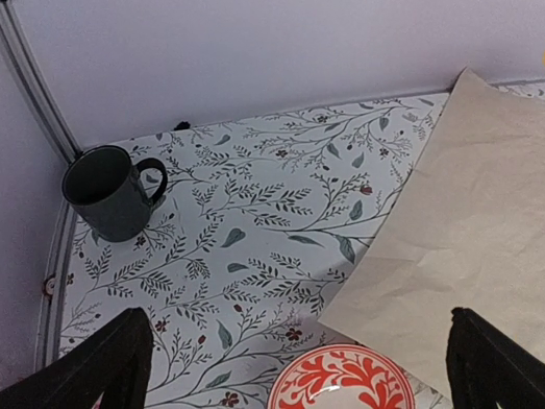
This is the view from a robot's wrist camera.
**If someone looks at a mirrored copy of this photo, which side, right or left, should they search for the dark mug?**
Right

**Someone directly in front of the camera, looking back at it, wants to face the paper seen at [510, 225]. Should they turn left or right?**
Left

